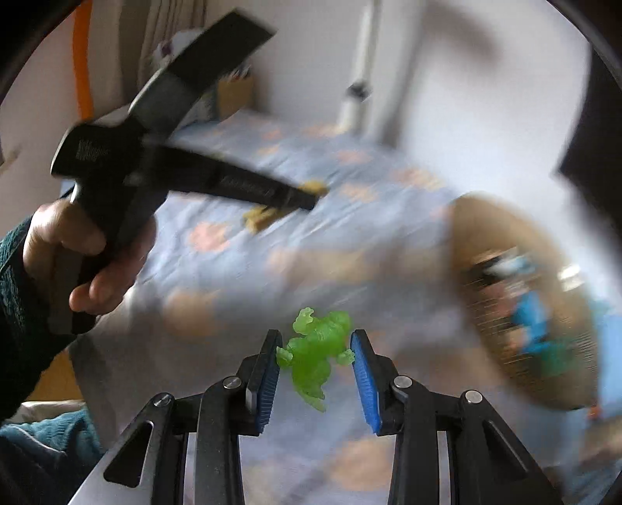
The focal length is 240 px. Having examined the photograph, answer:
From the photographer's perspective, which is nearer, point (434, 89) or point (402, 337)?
point (402, 337)

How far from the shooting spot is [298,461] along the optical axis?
0.359 ft

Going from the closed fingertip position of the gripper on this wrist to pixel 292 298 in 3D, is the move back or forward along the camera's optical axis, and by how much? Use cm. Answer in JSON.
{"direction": "forward", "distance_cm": 5.9}

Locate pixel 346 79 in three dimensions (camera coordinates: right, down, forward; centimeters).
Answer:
(6.8, -39.5, 35.8)

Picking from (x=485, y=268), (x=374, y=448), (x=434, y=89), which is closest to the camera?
(x=374, y=448)

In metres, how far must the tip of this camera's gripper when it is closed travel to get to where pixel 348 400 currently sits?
0.050

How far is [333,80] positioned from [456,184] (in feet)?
1.067

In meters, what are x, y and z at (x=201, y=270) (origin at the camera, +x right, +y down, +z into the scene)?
(-0.099, -0.005, 0.197)

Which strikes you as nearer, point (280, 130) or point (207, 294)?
point (207, 294)

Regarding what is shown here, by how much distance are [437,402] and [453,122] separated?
42.7 centimetres

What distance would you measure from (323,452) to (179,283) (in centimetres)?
17.2

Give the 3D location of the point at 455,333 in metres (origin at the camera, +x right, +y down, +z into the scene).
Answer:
(0.122, 0.050, 0.177)

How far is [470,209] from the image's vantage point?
0.718 feet

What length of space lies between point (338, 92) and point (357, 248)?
385 mm

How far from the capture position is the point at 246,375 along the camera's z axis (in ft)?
0.270

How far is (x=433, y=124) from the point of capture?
31.9 cm

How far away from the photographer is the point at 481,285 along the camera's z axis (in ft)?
0.652

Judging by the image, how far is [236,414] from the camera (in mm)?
65

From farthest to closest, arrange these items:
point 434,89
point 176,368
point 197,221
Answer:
point 434,89, point 197,221, point 176,368

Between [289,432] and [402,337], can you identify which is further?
[402,337]

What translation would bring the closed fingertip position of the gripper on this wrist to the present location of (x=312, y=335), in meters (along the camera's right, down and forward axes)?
(-0.002, -0.005, -0.008)

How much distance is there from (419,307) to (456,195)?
24.9 cm

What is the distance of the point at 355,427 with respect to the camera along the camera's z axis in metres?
0.127

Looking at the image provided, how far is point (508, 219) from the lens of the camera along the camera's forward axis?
0.747 feet

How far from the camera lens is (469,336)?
0.575ft

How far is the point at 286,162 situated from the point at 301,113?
0.259m

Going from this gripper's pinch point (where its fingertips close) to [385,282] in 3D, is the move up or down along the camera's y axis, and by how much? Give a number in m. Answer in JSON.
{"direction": "up", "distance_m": 0.030}
